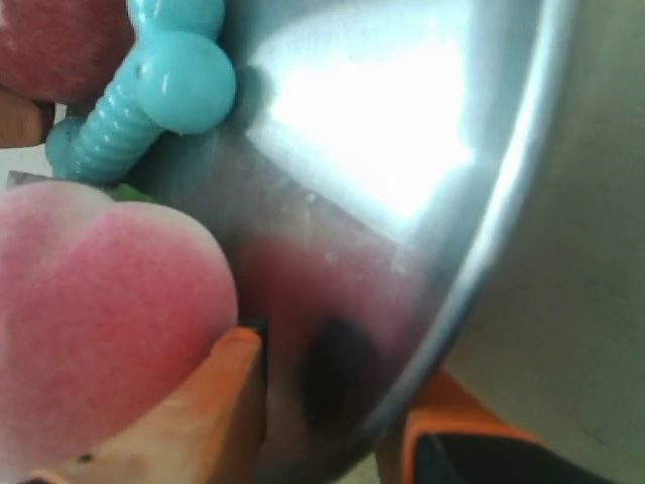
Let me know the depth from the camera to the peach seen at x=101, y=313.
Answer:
3.9 inches
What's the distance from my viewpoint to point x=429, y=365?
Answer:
3.3 inches
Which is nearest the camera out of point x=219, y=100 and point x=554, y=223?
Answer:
point x=554, y=223
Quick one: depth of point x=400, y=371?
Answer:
3.5 inches
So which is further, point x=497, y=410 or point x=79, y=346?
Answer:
point x=497, y=410
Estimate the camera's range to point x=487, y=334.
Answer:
5.0 inches
